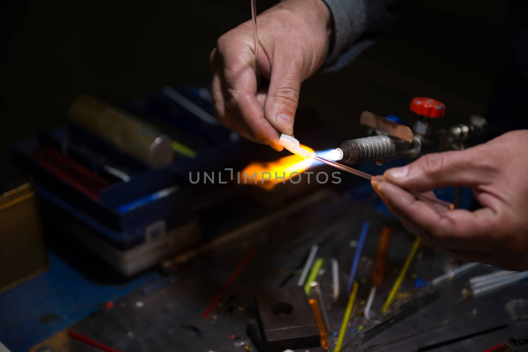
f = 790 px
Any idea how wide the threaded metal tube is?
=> 16 mm
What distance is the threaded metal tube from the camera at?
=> 541 mm
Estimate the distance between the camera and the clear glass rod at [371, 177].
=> 534 mm
